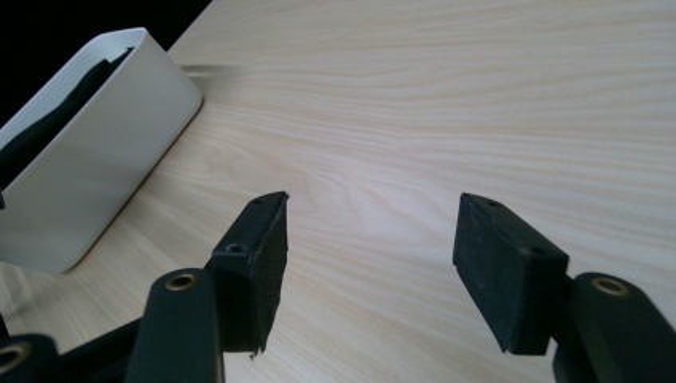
So how far away from us is the surface at x=125, y=99 in this picture in inches?

14 inches from the camera.

does the surface at x=110, y=297 sit closer to the lens than the surface at x=413, y=347 does
(yes/no)

no

Determine whether the surface at x=255, y=307 is positioned at a distance of less than 5.7 inches from the camera. (yes/no)

yes

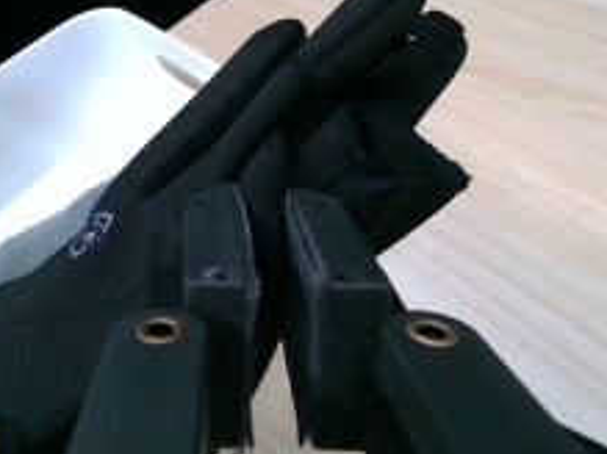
So how far away from us is the surface at x=605, y=42 in this picture in inches?

16 inches from the camera.

does the surface at x=356, y=253 sit closer to the lens than the surface at x=81, y=42 does
(yes/no)

yes

Determine whether the surface at x=106, y=300 is positioned at a distance of less than 3 inches from the camera. (yes/no)

no

